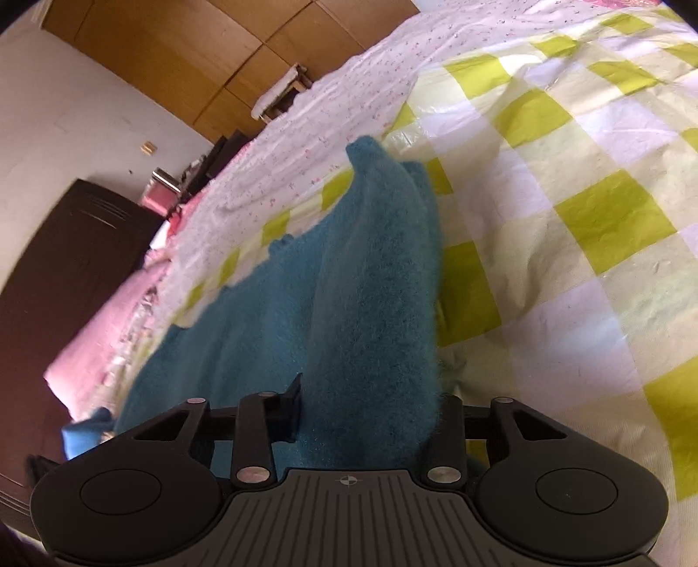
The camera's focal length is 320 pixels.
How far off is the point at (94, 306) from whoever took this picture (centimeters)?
100.0 cm from the camera.
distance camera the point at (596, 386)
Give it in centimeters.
Looks like 10.3 cm.
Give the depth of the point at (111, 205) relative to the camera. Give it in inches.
Around 46.7 in.
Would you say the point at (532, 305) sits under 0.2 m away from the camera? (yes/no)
yes
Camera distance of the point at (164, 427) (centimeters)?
Looks like 7.1 cm.
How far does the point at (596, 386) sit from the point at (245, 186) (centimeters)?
My estimate is 74.8 cm.
